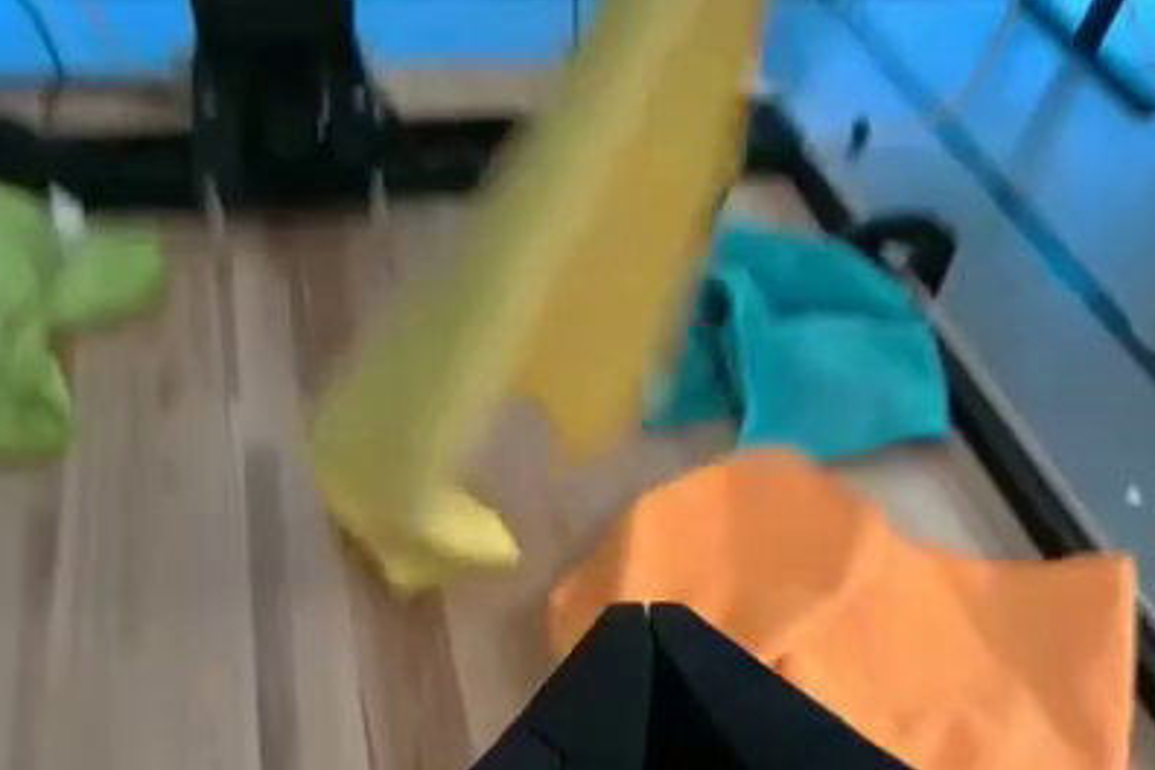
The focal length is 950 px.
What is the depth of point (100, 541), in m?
0.454
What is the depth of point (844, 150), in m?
2.523
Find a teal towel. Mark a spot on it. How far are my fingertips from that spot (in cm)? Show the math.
Where the fingertips would meet: pixel (657, 645), depth ≈ 10.9 cm
Teal towel: pixel (797, 348), depth ≈ 54.1 cm
Forward = object depth − fingertip depth = 54.1 − 10.9 = 43.2 cm
Right of the fingertips ≈ 12.2 cm
Down from the fingertips ≈ -9.6 cm
Total distance = √(forward² + right² + down²) = √(43.2² + 12.2² + (-9.6)²) = 45.9 cm
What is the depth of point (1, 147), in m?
0.563
